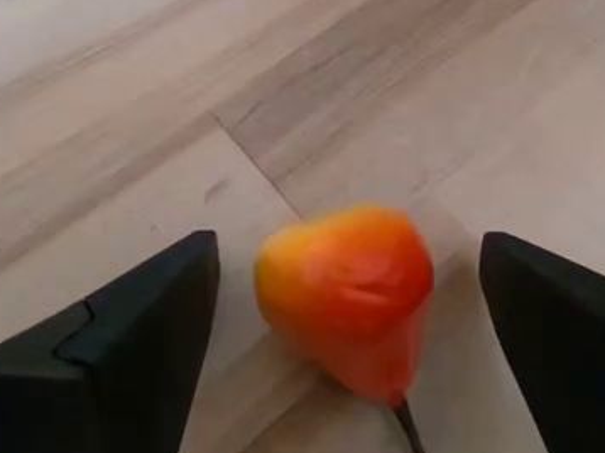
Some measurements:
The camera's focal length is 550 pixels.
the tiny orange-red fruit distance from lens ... 3 inches
